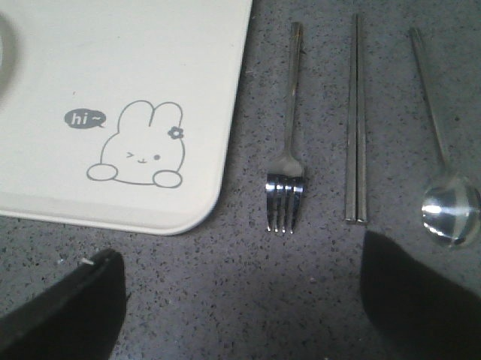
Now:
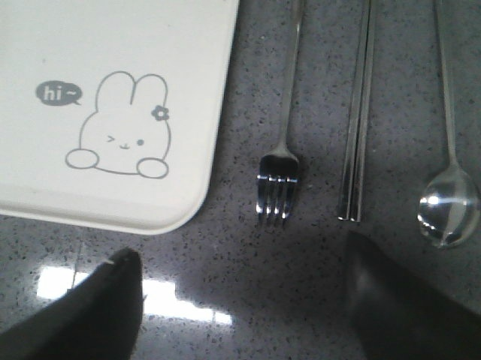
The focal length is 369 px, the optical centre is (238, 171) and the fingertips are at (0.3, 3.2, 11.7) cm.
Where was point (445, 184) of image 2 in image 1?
[445, 189]
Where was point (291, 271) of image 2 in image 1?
[303, 273]
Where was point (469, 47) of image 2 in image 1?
[448, 76]
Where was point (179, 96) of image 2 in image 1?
[193, 118]
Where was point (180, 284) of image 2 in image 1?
[191, 288]
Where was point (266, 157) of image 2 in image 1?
[273, 167]
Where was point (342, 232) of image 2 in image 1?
[351, 235]
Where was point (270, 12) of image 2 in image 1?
[271, 53]
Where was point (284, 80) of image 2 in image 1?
[286, 105]
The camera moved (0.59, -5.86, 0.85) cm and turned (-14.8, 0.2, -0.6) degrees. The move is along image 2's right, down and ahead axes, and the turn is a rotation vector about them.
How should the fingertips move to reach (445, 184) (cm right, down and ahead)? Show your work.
Same point in image 1: (445, 189)
Lens distortion: small
With the camera's turn undone = (445, 189) rotated by (14.8, -0.2, 0.6) degrees = (448, 95)
Parallax in y = 95 - 184 = -89 px
Pixels from centre = 95 - 171 = -76 px
Depth = (focal length × move down - pixels from centre × move ahead) / parallax = (369 × (-5.86) - (-76) × 0.85) / (-89) = (-2162.34 - (-64.6)) / (-89) = -2097.74 / (-89) = 23.6 cm
Right of the camera ≈ 13.1 cm
Down from the camera ≈ 0.9 cm
Offset = (right, down, depth) - fingertips = (13.1, 0.9, 23.6) - (0.3, 3.2, 11.7) = (12.8, -2.3, 11.9) cm
Between the fingers? no
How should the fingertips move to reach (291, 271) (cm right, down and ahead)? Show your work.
Same point in image 1: (303, 273)
Lens distortion: small
With the camera's turn undone = (303, 273) rotated by (14.8, -0.2, 0.6) degrees = (299, 176)
Parallax in y = 176 - 271 = -95 px
Pixels from centre = 176 - 171 = 5 px
Depth = (focal length × move down - pixels from centre × move ahead) / parallax = (369 × (-5.86) - 5 × 0.85) / (-95) = (-2162.34 - 4.25) / (-95) = -2166.59 / (-95) = 22.8 cm
Right of the camera = (x - centre x) × depth / focal length = (291 - 238) × 22.8 / 369 = 3.3 cm
Down from the camera = (y - centre y) × depth / focal length = (271 - 171) × 22.8 / 369 = 6.2 cm
Offset = (right, down, depth) - fingertips = (3.3, 6.2, 22.8) - (0.3, 3.2, 11.7) = (3.0, 3.0, 11.1) cm
Between the fingers? no
